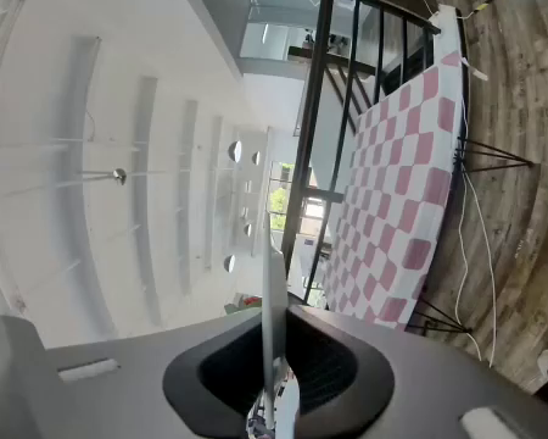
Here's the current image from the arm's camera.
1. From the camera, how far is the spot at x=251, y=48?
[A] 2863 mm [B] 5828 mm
A
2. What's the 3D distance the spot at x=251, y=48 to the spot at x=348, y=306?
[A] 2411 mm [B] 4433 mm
B
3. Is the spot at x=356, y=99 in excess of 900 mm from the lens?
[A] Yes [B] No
A
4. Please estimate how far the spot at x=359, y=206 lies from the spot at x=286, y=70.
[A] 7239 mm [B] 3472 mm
B
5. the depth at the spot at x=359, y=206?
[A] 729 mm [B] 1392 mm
A
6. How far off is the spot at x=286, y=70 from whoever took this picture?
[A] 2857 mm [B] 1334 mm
A
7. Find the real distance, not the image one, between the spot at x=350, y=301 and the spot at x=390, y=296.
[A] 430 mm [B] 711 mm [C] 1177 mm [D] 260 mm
D
